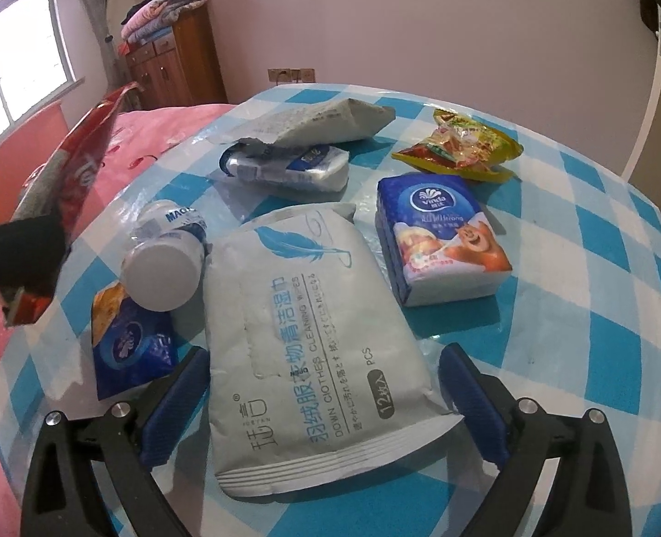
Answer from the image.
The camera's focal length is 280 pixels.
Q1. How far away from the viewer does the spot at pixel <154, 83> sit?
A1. 151.6 cm

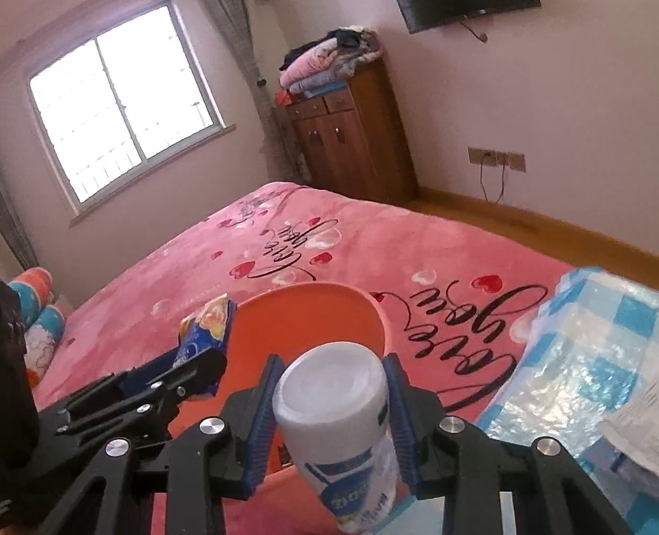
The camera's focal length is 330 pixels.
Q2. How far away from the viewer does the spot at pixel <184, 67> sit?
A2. 213.2 cm

